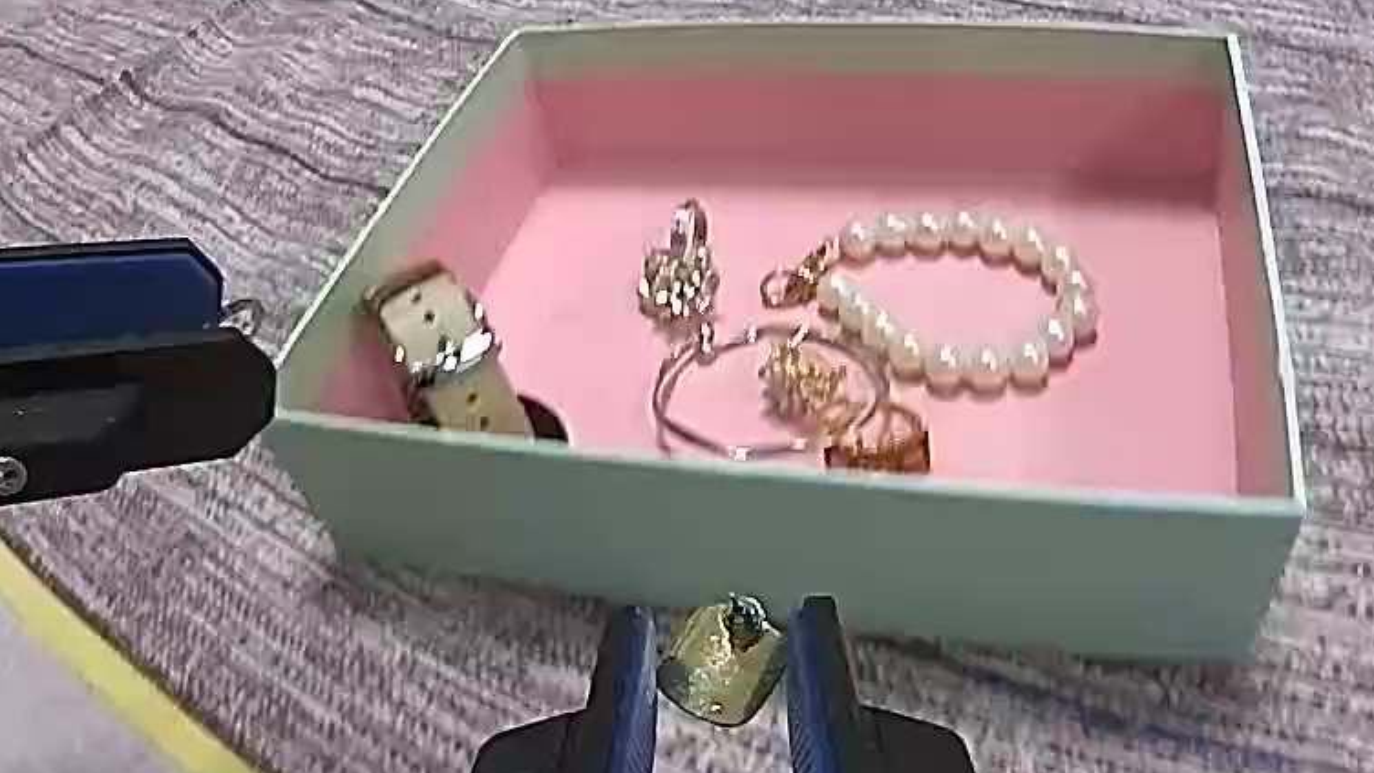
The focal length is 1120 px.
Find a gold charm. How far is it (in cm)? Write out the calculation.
Position in the image: (724, 662)
Opposite edges: (692, 713), (761, 605)
Size in the image = √((761 − 692)² + (713 − 605)²) = 128 px
Actual size ≈ 1.5 cm
Depth = focal length × actual size / size in the image = 1120 × 1.5 / 128 = 13.1 cm
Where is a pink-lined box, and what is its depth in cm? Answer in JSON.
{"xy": [1119, 514], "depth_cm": 16.4}
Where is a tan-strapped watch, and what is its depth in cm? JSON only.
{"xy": [439, 331], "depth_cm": 21.0}
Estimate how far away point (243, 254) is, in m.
0.33
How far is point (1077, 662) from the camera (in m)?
0.20
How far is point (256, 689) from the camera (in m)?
0.22
